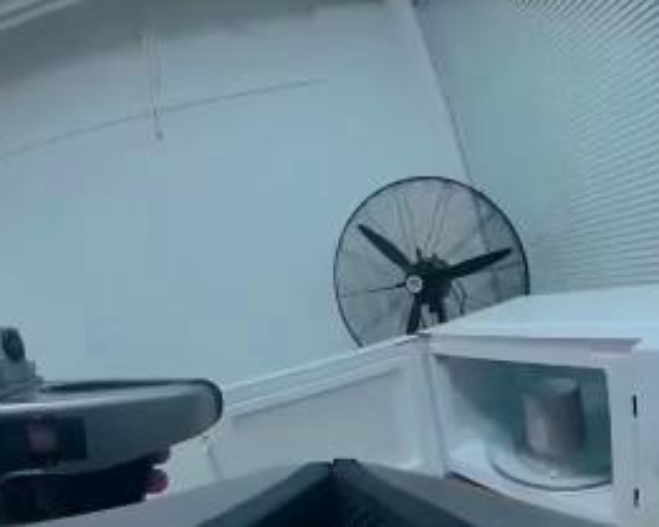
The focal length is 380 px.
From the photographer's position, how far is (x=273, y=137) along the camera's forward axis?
5.922 feet

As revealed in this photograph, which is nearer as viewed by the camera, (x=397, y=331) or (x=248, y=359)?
(x=397, y=331)

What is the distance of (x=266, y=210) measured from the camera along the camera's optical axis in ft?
5.770

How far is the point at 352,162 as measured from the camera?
1.825 meters

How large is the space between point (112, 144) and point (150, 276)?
0.690 m

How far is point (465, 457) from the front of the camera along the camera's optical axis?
0.547 m

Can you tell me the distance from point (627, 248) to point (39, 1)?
2.527 meters

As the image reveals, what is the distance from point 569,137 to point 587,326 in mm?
911

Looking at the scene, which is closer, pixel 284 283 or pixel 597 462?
pixel 597 462

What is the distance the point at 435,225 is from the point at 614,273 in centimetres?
63.2

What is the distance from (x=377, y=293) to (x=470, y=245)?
40.9 centimetres

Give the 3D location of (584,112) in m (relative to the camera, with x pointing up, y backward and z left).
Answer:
(0.438, -0.940, -0.727)

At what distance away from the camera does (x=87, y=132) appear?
5.540 ft

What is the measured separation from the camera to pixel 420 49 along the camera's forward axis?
172.9cm

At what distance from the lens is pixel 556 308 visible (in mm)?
506

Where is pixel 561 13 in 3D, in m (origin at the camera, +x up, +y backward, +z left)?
(0.732, -0.903, -0.672)

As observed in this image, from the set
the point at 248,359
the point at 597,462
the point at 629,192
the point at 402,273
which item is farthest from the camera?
the point at 248,359

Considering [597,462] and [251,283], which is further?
[251,283]

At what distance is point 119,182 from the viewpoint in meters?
1.689

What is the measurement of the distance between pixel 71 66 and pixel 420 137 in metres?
1.889

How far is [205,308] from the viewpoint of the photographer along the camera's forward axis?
66.03 inches

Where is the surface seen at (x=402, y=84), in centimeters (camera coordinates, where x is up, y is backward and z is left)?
(94.6, -189.9, -38.4)

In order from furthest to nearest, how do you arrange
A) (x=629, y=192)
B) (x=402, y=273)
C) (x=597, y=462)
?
(x=402, y=273), (x=629, y=192), (x=597, y=462)
